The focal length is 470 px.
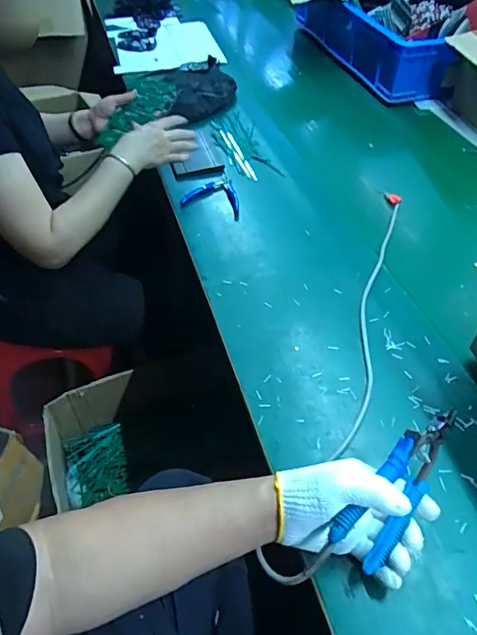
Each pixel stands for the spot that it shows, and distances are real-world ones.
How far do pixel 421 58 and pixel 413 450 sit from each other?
1.06 m

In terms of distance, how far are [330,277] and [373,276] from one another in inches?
2.66

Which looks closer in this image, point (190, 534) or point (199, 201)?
point (190, 534)

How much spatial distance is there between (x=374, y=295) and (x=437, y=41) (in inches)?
31.21

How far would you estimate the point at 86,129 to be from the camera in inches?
37.99

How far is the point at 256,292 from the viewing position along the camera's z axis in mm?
741

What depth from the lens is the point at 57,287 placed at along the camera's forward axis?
0.98 m

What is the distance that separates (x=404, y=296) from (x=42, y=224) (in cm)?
58.6

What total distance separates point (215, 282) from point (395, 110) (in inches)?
31.13

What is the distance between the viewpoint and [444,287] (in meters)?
0.76

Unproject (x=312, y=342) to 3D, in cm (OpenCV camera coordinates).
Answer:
(10.6, 3.5, 67.6)

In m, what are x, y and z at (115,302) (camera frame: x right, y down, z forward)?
(-0.262, -0.032, 1.009)

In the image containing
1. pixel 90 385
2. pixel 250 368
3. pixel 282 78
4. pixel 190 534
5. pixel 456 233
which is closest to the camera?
pixel 190 534

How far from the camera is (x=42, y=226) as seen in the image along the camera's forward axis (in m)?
0.76

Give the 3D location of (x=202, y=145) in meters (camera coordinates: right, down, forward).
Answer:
(-0.070, -0.331, 0.911)

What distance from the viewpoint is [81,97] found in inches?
53.44

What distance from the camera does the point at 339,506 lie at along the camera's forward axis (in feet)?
1.42

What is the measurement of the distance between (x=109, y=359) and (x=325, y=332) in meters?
0.57

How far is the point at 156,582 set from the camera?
16.62 inches

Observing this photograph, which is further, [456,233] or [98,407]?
[98,407]

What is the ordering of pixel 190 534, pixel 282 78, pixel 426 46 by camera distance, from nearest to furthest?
pixel 190 534 < pixel 426 46 < pixel 282 78

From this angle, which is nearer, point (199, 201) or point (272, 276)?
point (272, 276)

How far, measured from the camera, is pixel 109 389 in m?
1.01
